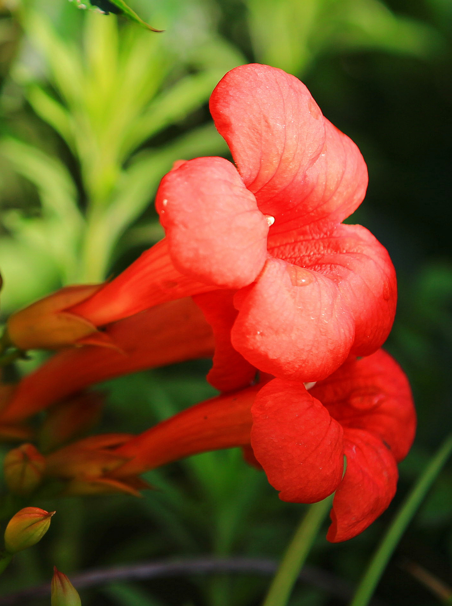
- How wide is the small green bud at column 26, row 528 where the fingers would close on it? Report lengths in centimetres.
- 0.6 centimeters
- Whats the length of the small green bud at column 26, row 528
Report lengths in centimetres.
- 1.1 centimeters
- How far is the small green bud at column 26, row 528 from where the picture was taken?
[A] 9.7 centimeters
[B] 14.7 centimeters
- [B] 14.7 centimeters
